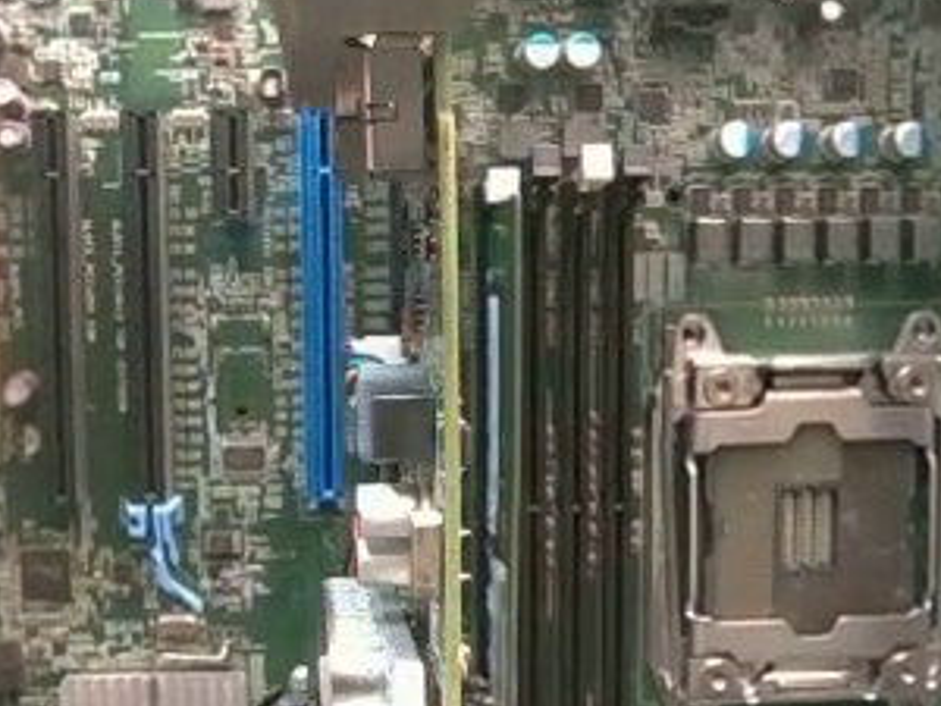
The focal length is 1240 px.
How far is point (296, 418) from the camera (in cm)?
29.3
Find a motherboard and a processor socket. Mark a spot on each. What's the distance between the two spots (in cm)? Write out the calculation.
Motherboard: at (817, 177), depth ≈ 29.0 cm
Processor socket: at (804, 528), depth ≈ 29.5 cm
Difference in the image plane ≈ 8.4 cm
Depth difference = 29.5 - 29.0 = 0.5 cm
Total distance = sqrt(difference in the image plane^2 + depth difference^2) = sqrt(8.4^2 + 0.5^2) = 8.4 cm
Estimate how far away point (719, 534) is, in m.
0.294
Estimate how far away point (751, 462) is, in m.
0.293
